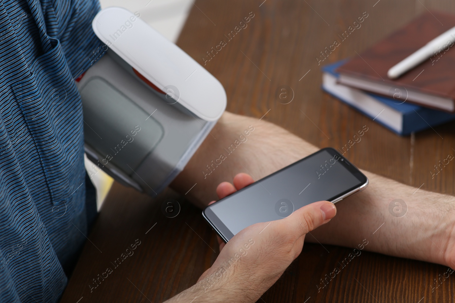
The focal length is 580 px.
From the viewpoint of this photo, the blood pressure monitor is 528 mm away.
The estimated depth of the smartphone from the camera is 500 mm.
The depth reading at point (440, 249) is 480 mm.
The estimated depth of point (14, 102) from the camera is 452 mm.
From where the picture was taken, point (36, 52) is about 476 mm away.
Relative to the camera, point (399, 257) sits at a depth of 492 mm.
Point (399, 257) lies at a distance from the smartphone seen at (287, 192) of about 109 mm.
